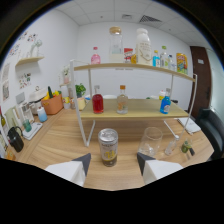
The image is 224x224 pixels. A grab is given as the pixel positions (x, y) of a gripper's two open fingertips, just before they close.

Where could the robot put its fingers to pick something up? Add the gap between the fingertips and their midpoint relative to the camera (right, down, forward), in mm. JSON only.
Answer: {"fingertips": [[96, 142], [120, 141]], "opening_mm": 73, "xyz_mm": [-10, 86, 246]}

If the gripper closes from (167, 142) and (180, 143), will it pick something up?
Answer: Yes

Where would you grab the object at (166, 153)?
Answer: [[171, 138], [176, 146]]

